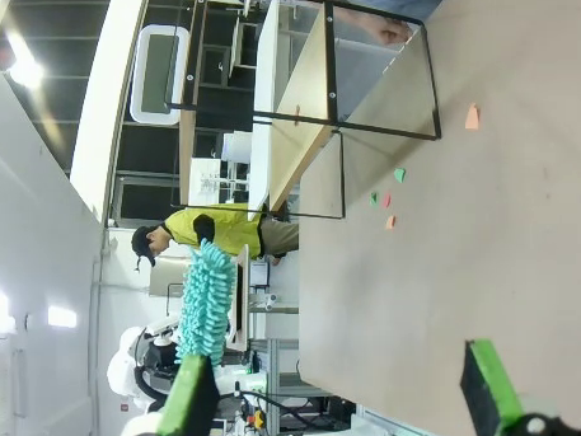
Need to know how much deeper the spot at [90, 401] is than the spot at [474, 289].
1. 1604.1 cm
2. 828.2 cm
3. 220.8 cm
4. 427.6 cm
4.
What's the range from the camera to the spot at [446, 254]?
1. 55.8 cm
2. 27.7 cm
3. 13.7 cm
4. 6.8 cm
1.
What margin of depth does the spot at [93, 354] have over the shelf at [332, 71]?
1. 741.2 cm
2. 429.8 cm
2.
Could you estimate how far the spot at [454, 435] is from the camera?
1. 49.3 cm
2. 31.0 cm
1.
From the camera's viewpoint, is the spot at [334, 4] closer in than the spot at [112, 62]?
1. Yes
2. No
1.
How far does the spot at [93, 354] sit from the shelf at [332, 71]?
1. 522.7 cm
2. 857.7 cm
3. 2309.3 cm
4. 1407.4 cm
1.
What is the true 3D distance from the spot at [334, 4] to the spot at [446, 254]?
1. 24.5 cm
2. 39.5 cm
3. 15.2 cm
2.
